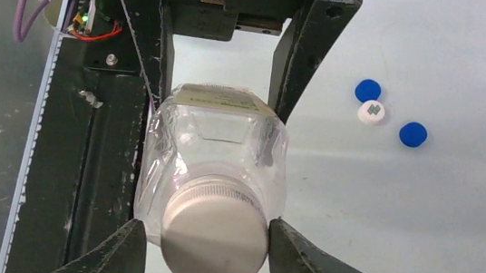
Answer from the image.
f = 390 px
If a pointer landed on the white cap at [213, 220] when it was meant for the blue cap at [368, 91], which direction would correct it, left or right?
right

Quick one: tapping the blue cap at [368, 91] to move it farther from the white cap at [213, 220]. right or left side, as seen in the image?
left

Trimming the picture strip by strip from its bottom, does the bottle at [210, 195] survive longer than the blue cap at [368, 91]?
no

